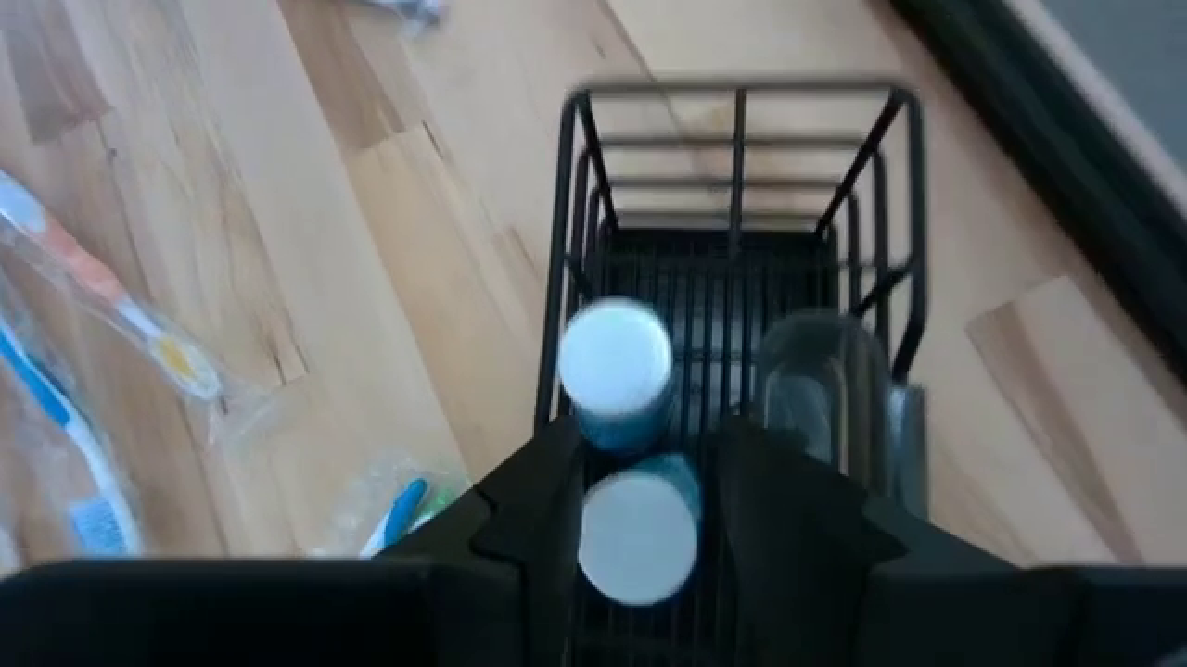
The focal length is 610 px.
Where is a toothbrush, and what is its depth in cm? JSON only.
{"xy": [178, 358], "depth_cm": 23.0}
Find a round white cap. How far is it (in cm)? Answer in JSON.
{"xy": [637, 549], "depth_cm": 10.9}
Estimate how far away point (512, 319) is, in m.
0.230
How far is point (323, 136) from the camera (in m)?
0.259
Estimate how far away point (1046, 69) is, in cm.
20.3
